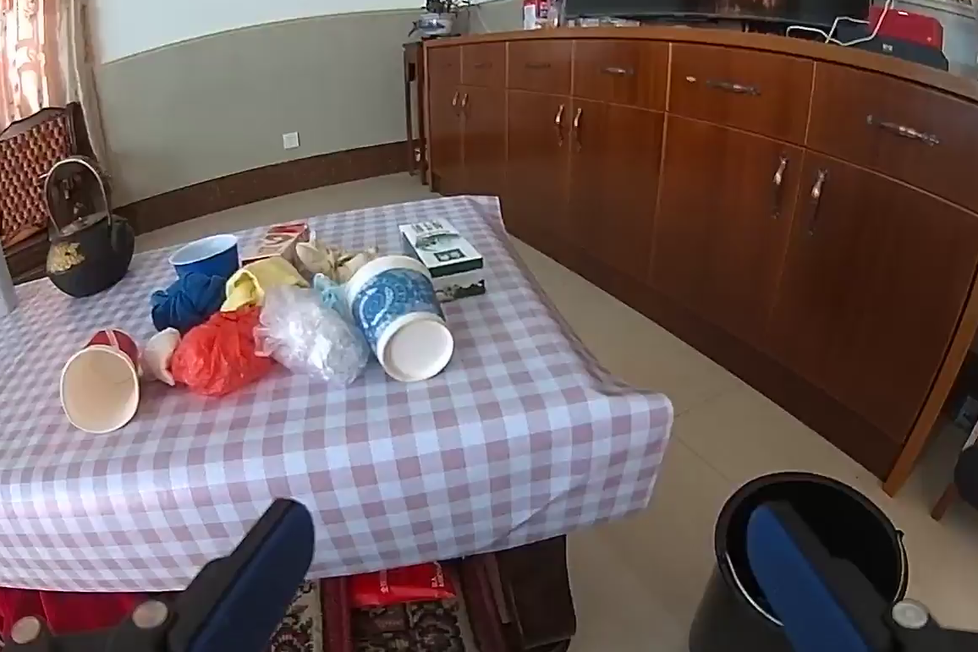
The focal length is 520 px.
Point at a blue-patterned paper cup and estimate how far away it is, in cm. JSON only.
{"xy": [397, 311], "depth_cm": 34.5}
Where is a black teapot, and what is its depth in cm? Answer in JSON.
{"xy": [91, 250], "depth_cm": 49.5}
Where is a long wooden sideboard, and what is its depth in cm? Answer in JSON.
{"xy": [801, 208], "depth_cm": 86.8}
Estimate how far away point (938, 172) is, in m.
0.599
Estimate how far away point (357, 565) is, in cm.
35.8
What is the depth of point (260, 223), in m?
2.169
